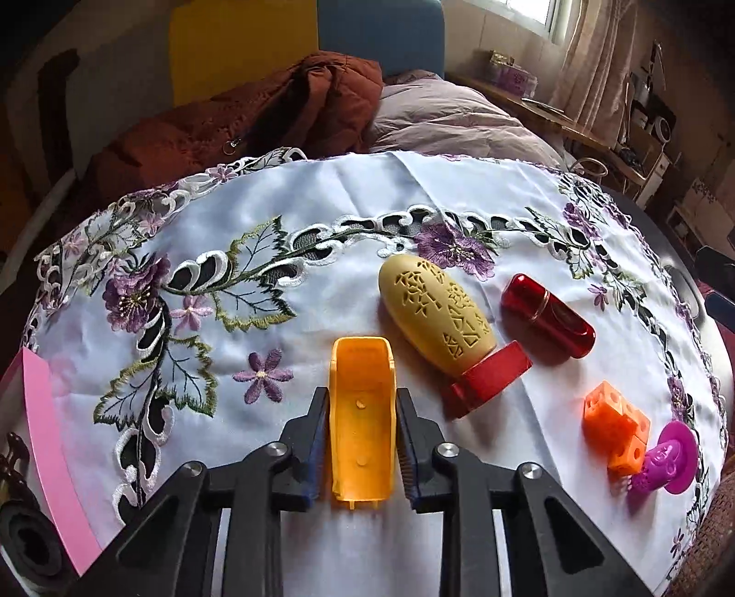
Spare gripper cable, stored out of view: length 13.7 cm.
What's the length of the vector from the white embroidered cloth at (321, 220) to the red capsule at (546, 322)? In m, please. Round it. 0.16 m
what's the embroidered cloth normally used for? covering a table
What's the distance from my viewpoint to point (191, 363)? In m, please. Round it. 0.12 m
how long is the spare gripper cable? The spare gripper cable is 13.7 cm long.
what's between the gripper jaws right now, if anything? a yellow-orange plastic trough-shaped piece
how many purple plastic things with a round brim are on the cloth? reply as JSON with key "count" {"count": 1}
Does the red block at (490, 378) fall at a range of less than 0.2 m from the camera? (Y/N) Y
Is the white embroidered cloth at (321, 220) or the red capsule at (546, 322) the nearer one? the red capsule
